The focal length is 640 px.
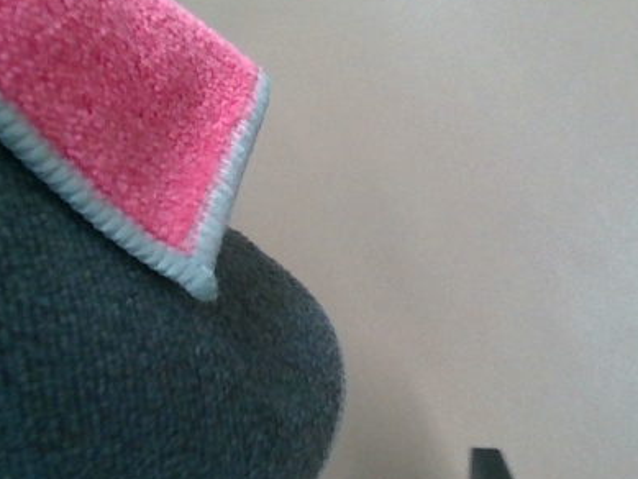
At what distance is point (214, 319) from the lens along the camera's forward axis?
0.477 feet

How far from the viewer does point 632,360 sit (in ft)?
1.077

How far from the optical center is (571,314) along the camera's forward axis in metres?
0.355

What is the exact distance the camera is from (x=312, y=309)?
17.6cm

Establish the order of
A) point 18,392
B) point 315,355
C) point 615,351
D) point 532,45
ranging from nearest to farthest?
1. point 18,392
2. point 315,355
3. point 615,351
4. point 532,45

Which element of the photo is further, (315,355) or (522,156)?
(522,156)

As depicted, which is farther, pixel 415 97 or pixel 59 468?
pixel 415 97

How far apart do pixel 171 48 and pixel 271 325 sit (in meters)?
0.070

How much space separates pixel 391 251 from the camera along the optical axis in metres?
0.434

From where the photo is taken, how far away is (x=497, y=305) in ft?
1.244

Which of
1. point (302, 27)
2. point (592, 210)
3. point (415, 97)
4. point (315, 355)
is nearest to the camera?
point (315, 355)

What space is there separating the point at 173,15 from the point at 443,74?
35.3 centimetres

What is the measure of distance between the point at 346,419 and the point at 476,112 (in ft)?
0.748

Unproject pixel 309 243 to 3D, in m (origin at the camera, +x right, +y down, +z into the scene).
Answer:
(-0.007, 0.003, 0.473)

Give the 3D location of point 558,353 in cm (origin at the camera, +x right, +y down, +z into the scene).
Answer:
(13.6, 6.5, 35.0)

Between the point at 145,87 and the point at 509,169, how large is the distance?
0.317 m

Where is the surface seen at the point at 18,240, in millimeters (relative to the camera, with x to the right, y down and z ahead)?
(-53, 0, 117)

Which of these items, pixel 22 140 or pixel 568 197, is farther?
pixel 568 197

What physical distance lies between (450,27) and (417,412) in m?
0.293

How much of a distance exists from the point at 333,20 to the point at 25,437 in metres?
0.503

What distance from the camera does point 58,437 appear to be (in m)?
0.115

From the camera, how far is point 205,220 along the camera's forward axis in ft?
0.465

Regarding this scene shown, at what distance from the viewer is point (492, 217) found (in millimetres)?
404
